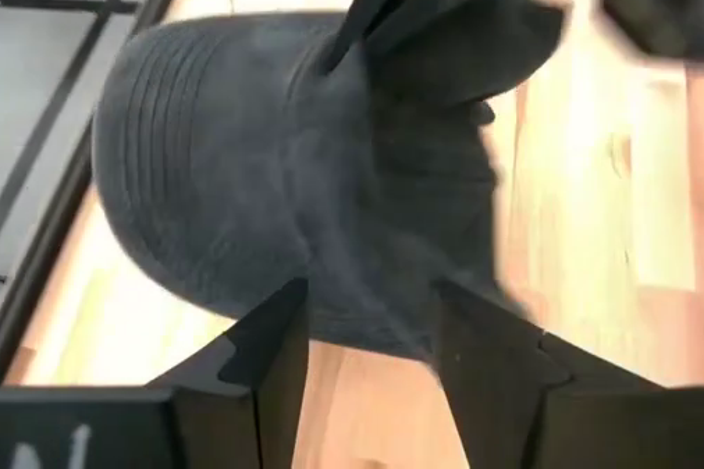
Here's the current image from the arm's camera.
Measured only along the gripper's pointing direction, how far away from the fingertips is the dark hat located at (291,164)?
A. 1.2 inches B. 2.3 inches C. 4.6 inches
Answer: B. 2.3 inches
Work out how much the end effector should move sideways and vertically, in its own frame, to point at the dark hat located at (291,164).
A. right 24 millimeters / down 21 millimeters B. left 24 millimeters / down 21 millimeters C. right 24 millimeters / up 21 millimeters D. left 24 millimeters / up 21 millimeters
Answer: D. left 24 millimeters / up 21 millimeters
